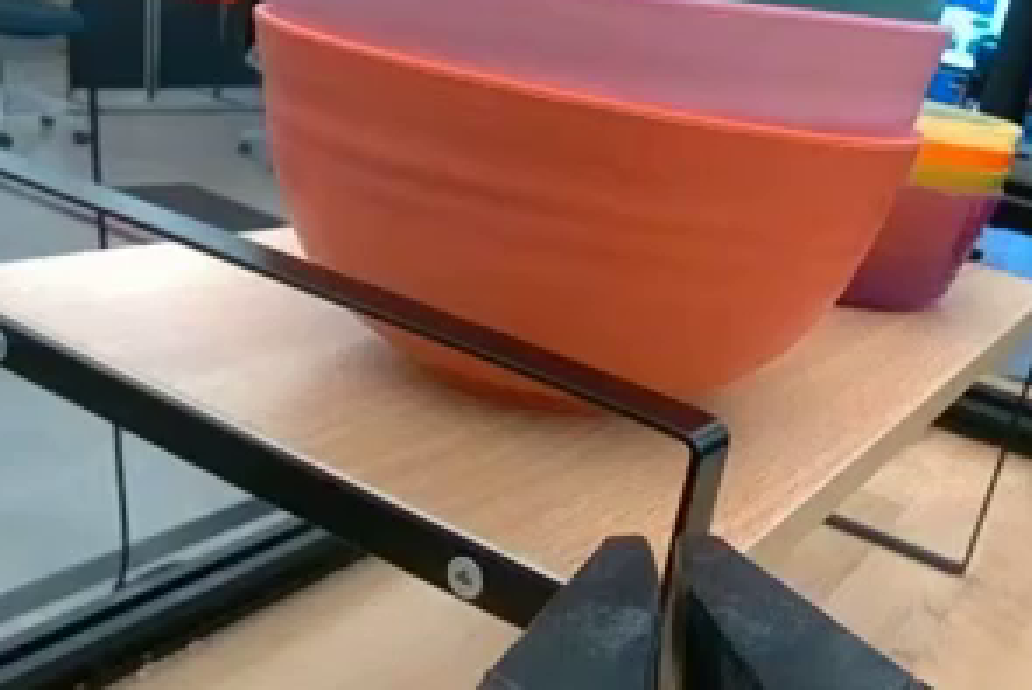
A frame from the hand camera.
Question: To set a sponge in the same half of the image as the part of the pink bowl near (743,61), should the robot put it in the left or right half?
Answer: right

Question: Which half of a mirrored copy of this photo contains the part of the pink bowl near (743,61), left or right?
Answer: left

